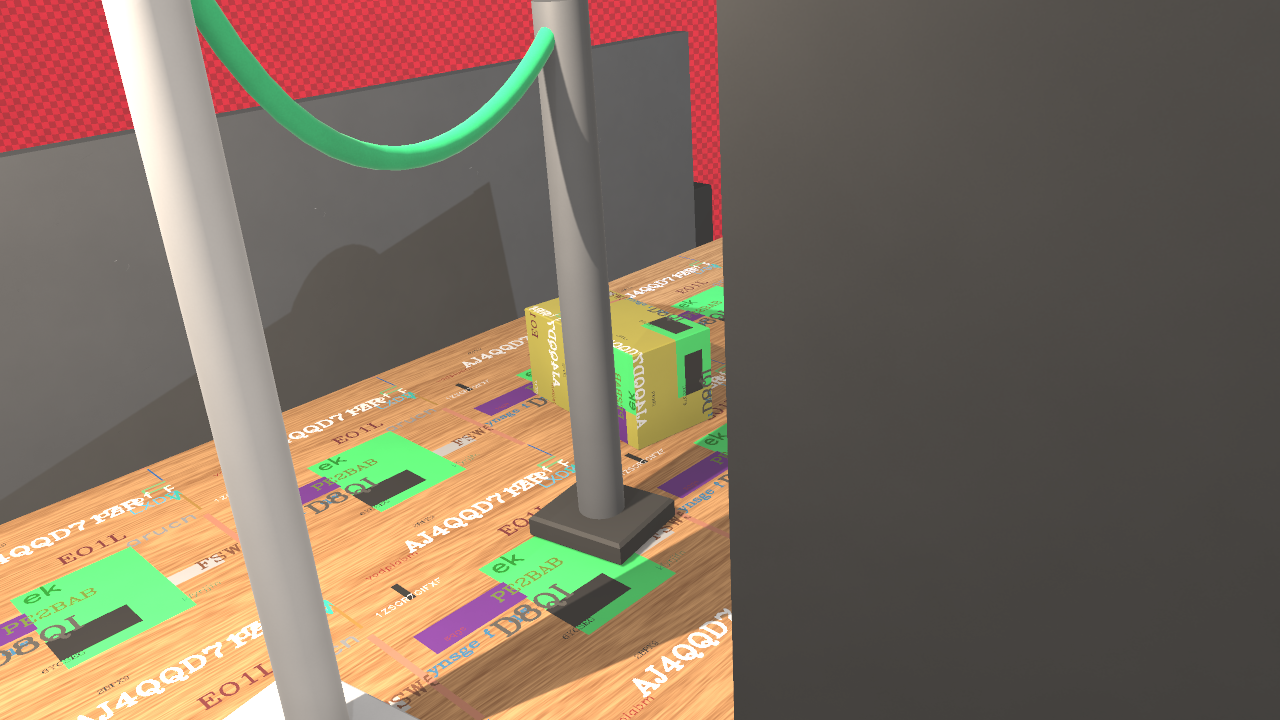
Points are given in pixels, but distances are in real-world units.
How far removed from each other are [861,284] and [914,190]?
0.034m

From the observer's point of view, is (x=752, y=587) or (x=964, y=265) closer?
(x=964, y=265)

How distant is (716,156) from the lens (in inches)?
142.81

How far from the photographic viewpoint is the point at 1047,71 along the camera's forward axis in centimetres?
27.4

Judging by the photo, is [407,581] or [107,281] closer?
[407,581]

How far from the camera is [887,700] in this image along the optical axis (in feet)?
1.241

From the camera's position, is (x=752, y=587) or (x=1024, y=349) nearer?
(x=1024, y=349)

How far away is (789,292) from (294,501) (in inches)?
8.49

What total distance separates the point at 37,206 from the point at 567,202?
0.420 meters

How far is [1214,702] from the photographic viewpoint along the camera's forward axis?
325 millimetres

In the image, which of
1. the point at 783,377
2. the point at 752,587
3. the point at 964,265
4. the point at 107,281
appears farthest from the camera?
the point at 107,281

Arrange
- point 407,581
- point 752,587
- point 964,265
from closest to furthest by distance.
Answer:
point 964,265 → point 752,587 → point 407,581

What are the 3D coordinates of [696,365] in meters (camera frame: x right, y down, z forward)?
(0.040, 0.004, 0.731)

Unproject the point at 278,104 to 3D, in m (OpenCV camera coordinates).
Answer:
(-0.133, -0.094, 0.376)

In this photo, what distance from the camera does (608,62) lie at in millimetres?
1070

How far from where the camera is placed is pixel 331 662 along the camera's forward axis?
1.441 feet

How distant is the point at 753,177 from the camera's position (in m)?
0.319

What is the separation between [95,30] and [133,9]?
3138 mm

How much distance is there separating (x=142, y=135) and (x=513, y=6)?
311.2 cm

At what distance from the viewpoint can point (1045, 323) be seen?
30.0cm

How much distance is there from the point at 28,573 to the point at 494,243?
0.518 m

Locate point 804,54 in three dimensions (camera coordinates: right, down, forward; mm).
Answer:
(48, -89, 298)

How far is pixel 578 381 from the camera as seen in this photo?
578 millimetres
